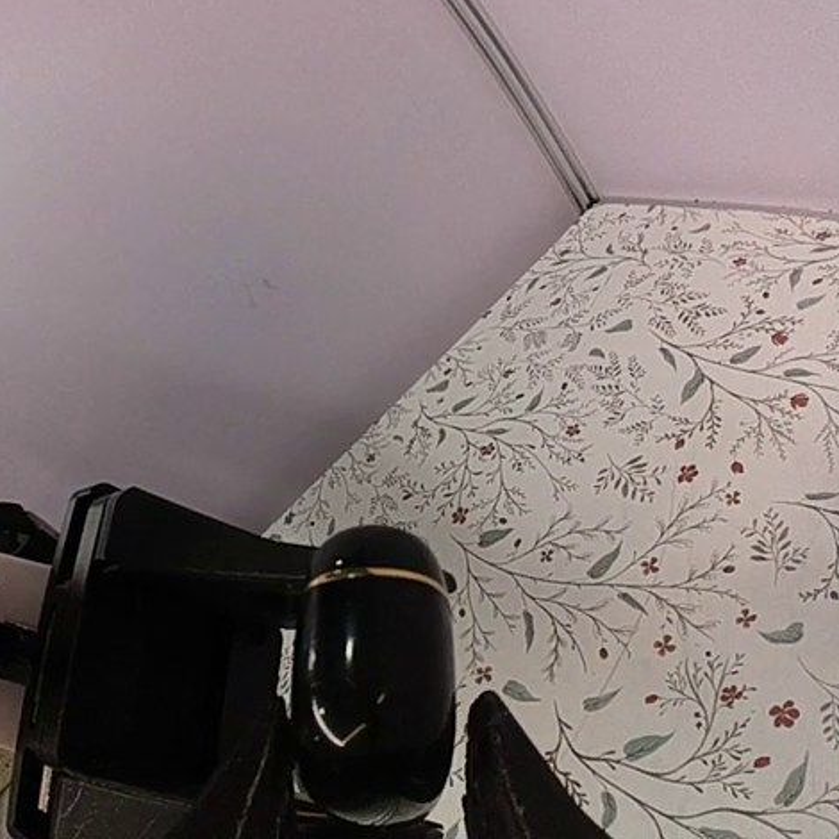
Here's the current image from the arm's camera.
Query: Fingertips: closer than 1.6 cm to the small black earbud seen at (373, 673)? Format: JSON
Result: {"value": false}
